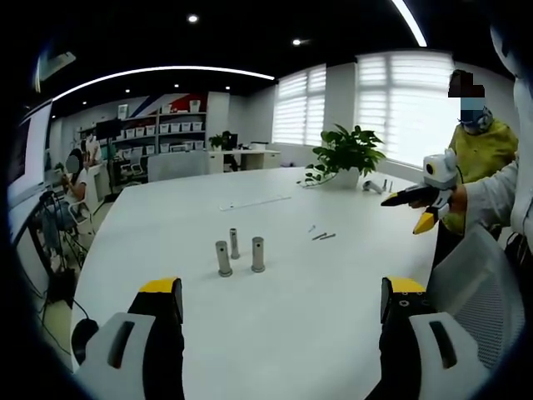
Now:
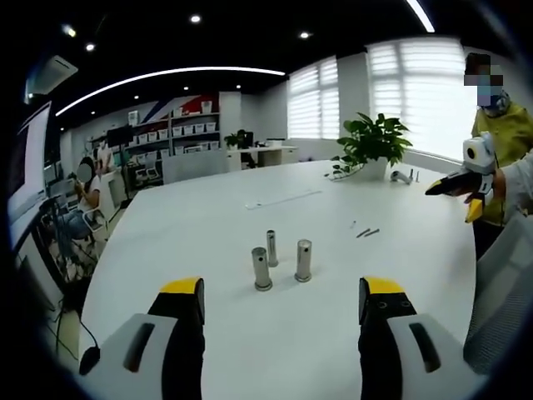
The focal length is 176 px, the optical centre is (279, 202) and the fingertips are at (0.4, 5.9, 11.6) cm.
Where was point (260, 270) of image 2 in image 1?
[221, 259]
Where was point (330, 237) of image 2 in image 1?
[287, 237]
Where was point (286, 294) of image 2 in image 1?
[242, 280]
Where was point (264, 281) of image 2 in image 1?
[225, 268]
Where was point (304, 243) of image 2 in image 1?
[257, 240]
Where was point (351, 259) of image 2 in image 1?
[302, 257]
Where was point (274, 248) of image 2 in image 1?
[236, 244]
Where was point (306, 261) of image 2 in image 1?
[259, 254]
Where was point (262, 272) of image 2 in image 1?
[223, 261]
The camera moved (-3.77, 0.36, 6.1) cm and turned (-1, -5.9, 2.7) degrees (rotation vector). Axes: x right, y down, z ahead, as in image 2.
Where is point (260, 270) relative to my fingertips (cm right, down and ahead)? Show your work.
Same point in image 1: (221, 259)
Lens distortion: too large to triangulate
Depth by eye: about 21.8 cm
Right of the camera: about -2.6 cm
Down from the camera: about 8.9 cm
From the fingertips = (right, down, depth) - fingertips = (-2.6, 8.9, 21.8) - (0.4, 5.9, 11.6) = (-3.0, 3.0, 10.2) cm
Between the fingers? no
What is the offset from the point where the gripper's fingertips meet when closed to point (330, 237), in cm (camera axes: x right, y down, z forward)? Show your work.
Same point in image 1: (287, 237)
Lens distortion: small
Without the rotation = (287, 237) rotated by (1, 5.9, -2.7) degrees = (307, 233)
Parallax in x = 307 - 330 = -23 px
Pixels from centre = 307 - 279 = 28 px
Depth = (focal length * move right - pixels from centre * move ahead) / parallax = (176 * (-3.77) - 28 * 6.1) / (-23) = (-663.52 - 170.8) / (-23) = -834.32 / (-23) = 36.3 cm
Right of the camera: about 10.8 cm
Down from the camera: about 7.4 cm
From the fingertips = (right, down, depth) - fingertips = (10.8, 7.4, 36.3) - (0.4, 5.9, 11.6) = (10.4, 1.5, 24.7) cm
Between the fingers? no
